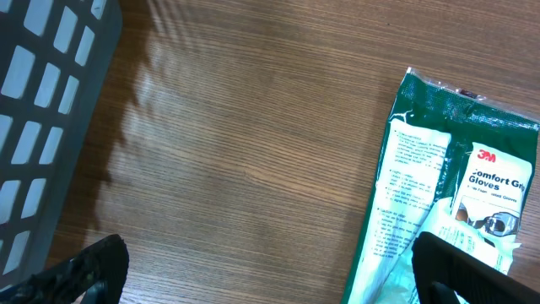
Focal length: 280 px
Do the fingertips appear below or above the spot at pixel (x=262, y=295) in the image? above
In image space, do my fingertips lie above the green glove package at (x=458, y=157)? no
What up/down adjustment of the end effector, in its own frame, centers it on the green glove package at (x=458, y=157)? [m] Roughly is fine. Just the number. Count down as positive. 0.03
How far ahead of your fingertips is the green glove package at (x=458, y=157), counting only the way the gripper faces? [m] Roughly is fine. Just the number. 0.14
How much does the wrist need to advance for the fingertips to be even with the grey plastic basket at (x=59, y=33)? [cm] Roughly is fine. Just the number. 11
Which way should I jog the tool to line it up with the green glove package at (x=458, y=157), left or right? right
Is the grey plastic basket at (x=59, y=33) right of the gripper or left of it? left
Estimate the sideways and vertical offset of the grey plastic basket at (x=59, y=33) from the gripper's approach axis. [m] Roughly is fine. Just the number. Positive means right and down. (-0.13, -0.06)
